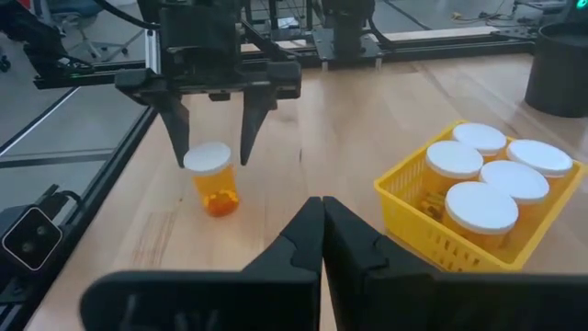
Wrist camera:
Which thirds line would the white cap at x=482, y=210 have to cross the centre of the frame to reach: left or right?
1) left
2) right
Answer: 1) left
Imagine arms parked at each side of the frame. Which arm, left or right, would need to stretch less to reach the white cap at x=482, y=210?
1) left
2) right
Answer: 2) right
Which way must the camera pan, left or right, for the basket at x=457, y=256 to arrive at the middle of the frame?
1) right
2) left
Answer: 1) right
